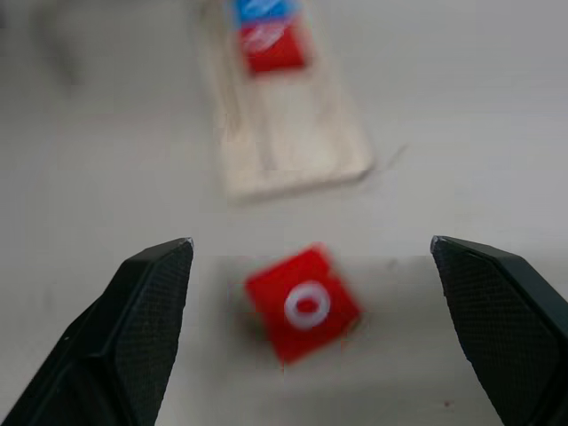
Between pixel (230, 48) and pixel (392, 295), the one that comes first in depth is pixel (392, 295).
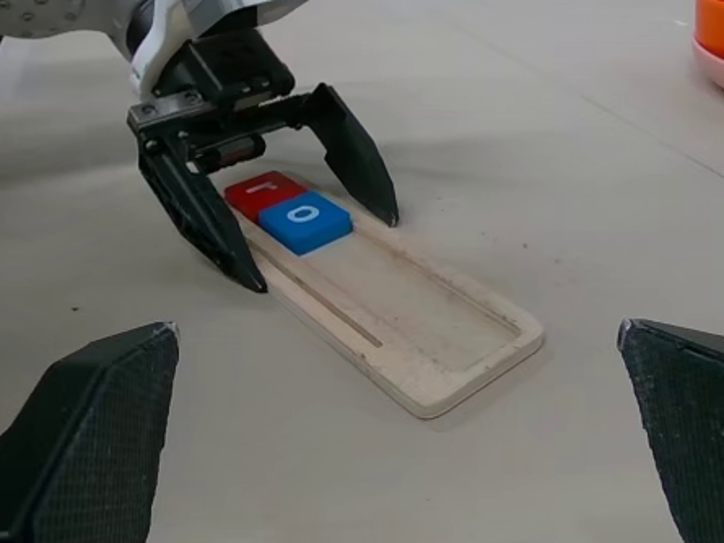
Between pixel (467, 205) and pixel (674, 130), the one that comes first in depth is pixel (467, 205).
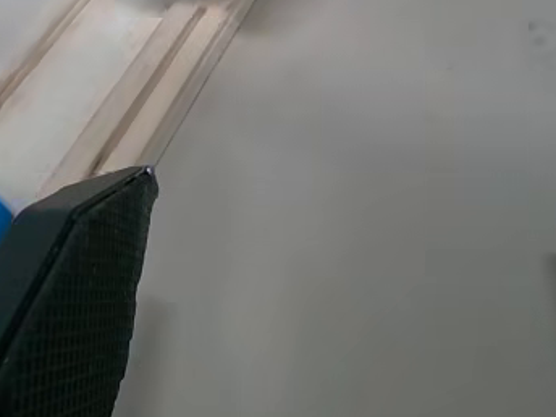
Between pixel (474, 92) and pixel (330, 31), the one that comes first in depth is pixel (474, 92).
